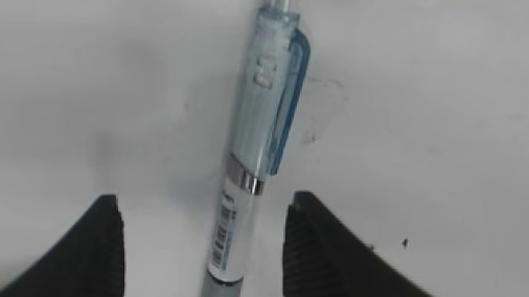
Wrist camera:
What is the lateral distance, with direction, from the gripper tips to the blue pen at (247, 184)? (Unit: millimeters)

right: 14 millimeters

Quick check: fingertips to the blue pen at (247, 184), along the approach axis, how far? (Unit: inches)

about 0.9 inches

